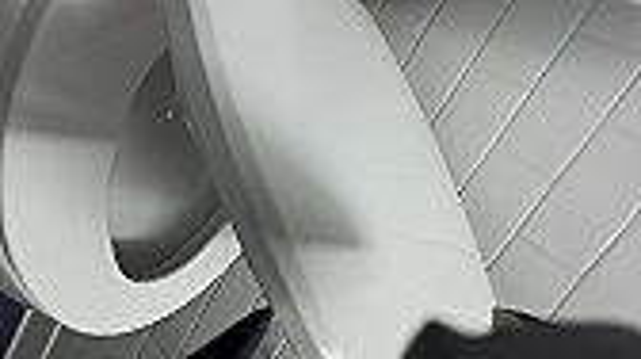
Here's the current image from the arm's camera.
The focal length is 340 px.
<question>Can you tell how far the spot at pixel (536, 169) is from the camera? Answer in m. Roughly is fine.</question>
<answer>0.42</answer>
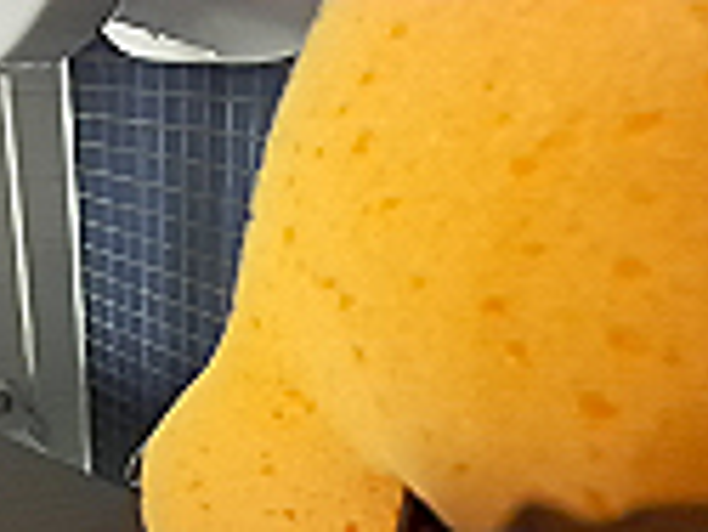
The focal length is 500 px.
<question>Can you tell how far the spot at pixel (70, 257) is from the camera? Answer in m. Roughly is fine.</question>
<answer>1.03</answer>
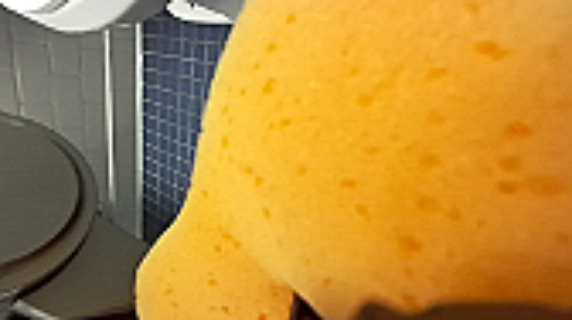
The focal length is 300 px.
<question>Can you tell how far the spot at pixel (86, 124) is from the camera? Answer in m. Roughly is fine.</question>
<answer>0.92</answer>
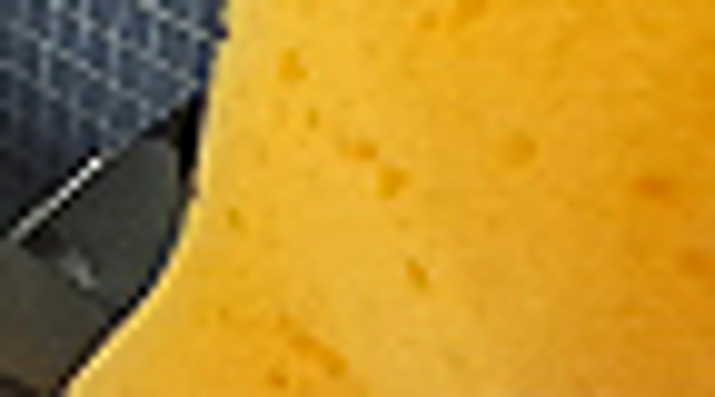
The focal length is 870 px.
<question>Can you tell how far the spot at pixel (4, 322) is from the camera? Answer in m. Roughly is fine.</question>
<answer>0.27</answer>
